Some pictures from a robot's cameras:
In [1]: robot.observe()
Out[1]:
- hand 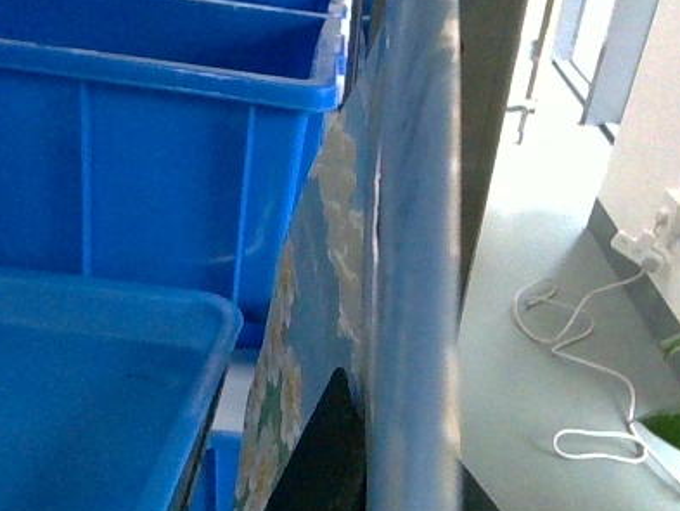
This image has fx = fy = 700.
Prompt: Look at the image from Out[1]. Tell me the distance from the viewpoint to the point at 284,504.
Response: 0.072 metres.

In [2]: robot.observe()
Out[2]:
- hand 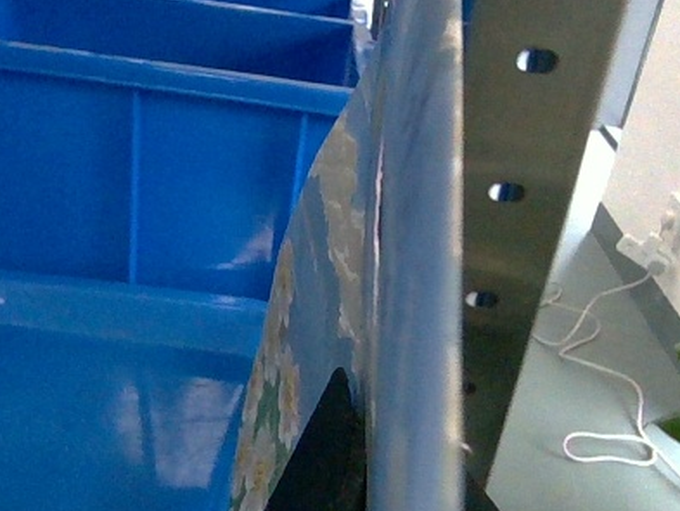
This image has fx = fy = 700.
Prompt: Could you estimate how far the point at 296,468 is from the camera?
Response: 0.076 metres.

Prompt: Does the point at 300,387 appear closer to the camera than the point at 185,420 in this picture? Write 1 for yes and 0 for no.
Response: 1

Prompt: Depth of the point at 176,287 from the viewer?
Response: 0.439 metres.

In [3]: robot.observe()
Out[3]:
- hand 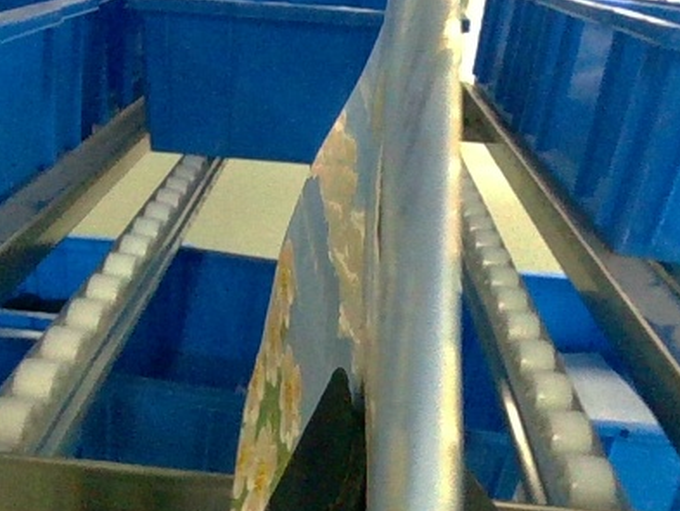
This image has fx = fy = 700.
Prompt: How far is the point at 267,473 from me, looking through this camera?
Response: 0.157 metres.

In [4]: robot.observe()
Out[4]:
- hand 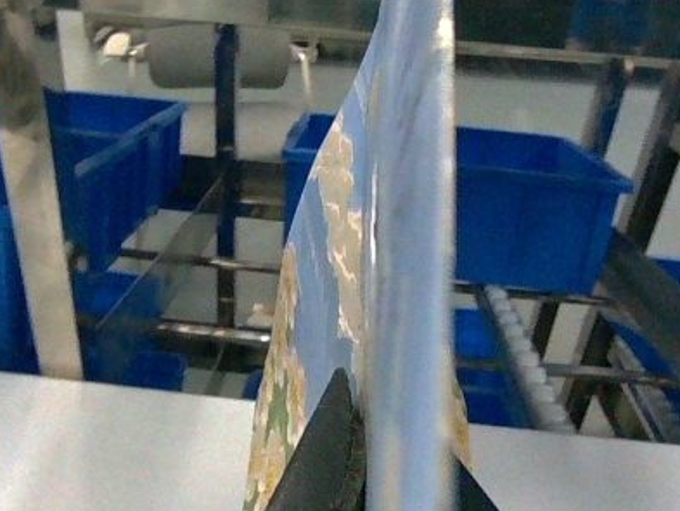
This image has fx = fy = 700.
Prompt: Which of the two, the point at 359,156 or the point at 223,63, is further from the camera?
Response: The point at 223,63.

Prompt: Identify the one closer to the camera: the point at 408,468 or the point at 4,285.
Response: The point at 408,468.

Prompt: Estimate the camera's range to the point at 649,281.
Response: 0.945 metres.

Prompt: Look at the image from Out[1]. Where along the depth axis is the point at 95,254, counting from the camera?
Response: 0.432 metres.

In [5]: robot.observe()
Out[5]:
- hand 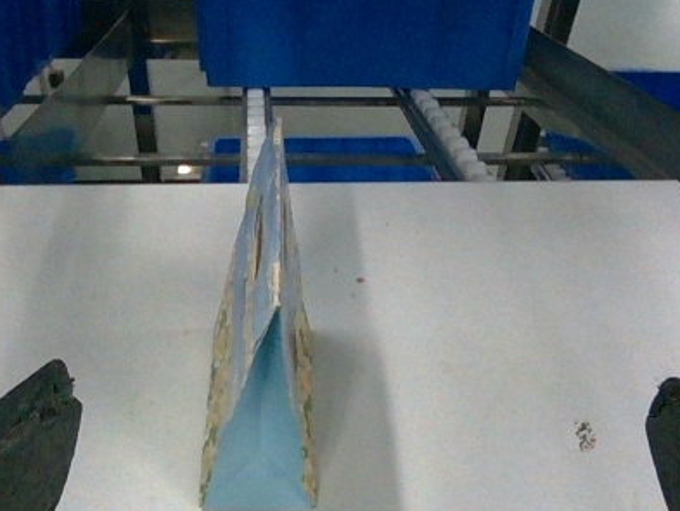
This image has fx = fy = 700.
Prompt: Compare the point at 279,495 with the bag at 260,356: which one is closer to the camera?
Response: The bag at 260,356.

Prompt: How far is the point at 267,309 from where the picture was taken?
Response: 0.256 metres.

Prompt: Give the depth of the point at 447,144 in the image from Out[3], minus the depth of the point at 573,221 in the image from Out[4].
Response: -0.853 metres.

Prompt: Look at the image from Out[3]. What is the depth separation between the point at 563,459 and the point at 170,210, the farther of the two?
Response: 0.275 metres.

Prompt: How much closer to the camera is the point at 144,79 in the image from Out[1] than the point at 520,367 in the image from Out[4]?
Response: 0.401 metres.

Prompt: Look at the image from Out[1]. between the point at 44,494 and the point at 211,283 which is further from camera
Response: The point at 211,283.

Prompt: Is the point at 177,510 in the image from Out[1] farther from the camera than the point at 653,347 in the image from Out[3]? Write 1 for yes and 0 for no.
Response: 0

